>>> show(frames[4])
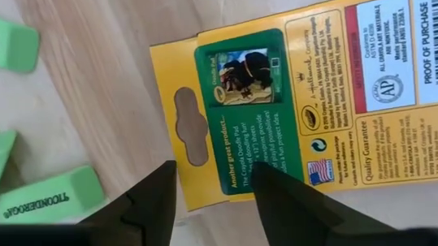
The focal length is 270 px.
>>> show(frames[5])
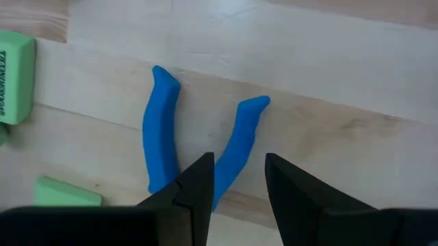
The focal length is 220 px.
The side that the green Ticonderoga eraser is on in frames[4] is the left.
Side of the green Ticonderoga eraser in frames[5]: left.
